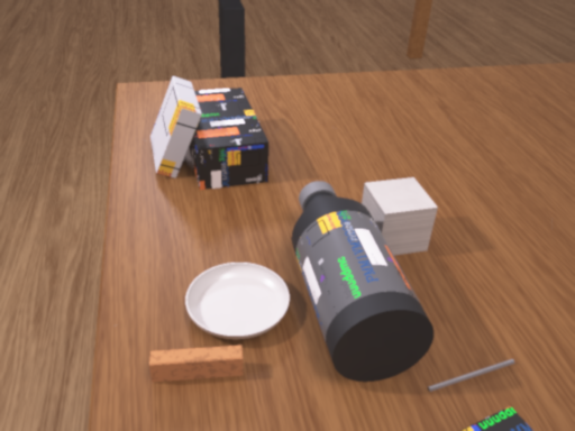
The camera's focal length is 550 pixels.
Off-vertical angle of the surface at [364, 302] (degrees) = 67
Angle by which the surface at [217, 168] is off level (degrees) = 90
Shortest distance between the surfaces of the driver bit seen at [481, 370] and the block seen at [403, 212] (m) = 0.117
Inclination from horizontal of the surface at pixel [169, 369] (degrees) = 89
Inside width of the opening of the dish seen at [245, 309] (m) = 0.070
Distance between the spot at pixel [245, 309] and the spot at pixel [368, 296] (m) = 0.106
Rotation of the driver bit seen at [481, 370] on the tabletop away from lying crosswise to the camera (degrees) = 21
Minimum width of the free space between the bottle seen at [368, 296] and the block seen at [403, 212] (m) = 0.009
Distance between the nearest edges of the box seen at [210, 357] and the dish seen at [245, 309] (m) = 0.012
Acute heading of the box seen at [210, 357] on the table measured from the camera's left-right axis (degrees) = 7
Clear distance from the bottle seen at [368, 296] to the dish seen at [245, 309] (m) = 0.014
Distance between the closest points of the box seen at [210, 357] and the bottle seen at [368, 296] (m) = 0.051
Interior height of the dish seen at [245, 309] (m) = 0.009
